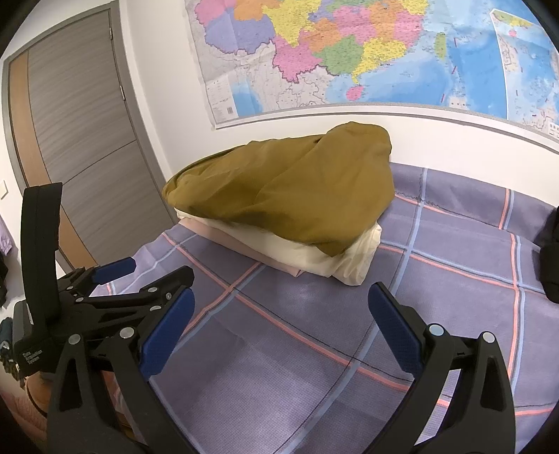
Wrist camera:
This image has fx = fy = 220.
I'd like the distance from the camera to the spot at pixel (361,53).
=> It's 239 mm away.
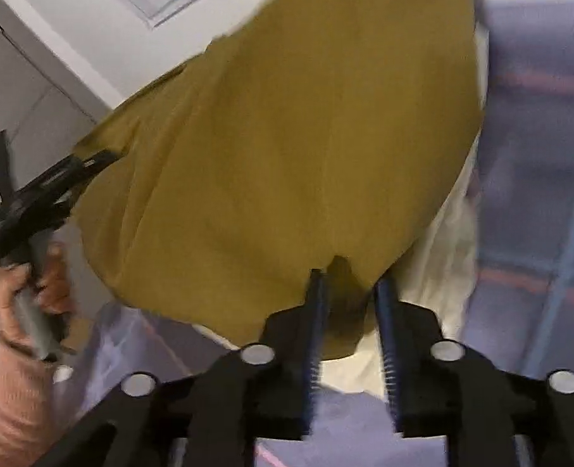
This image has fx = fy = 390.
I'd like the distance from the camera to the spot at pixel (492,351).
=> It's 153 mm away.
